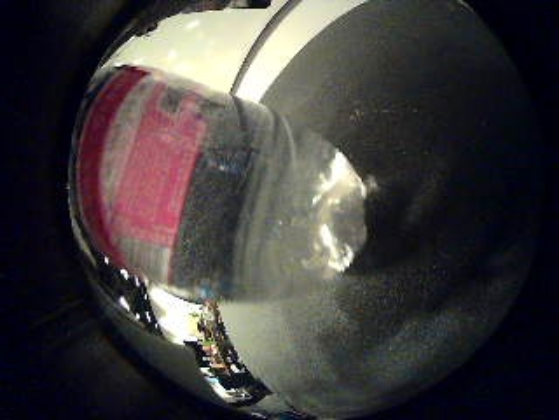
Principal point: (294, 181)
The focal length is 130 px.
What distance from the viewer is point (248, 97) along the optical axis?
0.524 meters

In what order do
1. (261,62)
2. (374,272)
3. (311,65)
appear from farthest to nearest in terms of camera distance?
(261,62)
(311,65)
(374,272)

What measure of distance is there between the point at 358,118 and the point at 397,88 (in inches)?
1.38

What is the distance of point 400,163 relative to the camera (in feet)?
0.187

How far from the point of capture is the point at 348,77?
0.104 metres

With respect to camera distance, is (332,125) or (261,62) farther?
(261,62)

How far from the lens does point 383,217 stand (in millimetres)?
57

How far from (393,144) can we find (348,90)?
72mm

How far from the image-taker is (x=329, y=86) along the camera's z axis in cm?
12.5

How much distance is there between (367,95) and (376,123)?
0.030 metres

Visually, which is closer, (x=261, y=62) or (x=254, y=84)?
(x=261, y=62)

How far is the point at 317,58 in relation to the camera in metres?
0.182

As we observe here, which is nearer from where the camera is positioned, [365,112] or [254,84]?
[365,112]

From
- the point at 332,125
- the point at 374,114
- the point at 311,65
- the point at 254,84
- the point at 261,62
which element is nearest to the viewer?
the point at 374,114

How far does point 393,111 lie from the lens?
6.5 centimetres

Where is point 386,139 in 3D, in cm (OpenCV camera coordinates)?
(4.6, -2.3, 6.6)

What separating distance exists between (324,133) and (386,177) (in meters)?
0.067

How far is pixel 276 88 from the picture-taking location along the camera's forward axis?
33.1 cm

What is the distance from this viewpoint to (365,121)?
0.261 ft

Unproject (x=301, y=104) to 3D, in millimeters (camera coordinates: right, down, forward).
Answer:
(-6, -101, 163)

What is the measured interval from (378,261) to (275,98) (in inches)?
14.02

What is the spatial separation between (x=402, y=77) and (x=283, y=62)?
493 millimetres

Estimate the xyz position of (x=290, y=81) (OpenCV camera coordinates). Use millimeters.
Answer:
(-32, -212, 243)
